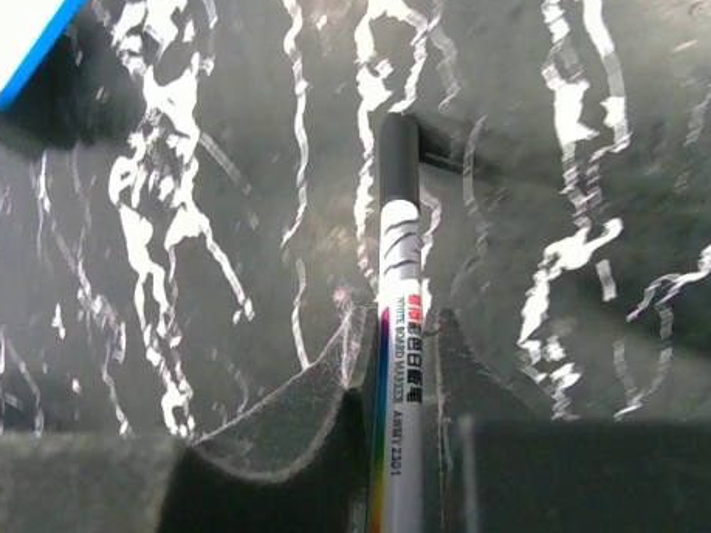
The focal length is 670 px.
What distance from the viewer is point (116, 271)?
316mm

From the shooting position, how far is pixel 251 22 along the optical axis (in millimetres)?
234

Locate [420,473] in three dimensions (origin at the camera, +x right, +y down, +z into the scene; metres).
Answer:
(0.012, 0.036, 0.118)

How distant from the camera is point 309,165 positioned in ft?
0.77

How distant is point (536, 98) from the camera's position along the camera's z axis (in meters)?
0.18

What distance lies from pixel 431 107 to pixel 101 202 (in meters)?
0.17

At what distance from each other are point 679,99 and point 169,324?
0.23 m

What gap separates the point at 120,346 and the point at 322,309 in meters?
0.13

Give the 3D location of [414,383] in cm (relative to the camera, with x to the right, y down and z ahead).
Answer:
(1.2, 2.3, 13.2)

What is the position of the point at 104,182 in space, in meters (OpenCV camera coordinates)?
(-0.107, -0.037, 0.303)

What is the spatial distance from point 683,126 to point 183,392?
23.7 centimetres

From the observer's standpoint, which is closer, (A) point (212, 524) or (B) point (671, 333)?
(A) point (212, 524)

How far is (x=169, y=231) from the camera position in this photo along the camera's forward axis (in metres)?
0.29

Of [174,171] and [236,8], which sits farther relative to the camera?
[174,171]

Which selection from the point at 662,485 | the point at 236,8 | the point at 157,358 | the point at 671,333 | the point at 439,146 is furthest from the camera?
the point at 157,358

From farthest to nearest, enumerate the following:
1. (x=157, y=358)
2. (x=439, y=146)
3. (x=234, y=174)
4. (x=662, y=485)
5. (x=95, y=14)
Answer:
(x=157, y=358), (x=95, y=14), (x=234, y=174), (x=439, y=146), (x=662, y=485)

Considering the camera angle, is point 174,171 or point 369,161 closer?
point 369,161

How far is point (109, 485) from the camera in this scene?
1.56 inches

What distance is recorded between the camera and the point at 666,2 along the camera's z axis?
0.16 m

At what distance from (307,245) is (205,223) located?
51mm

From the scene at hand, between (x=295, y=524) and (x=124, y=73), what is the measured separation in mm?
247

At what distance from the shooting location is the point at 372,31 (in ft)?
0.68

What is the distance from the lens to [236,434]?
8.3cm
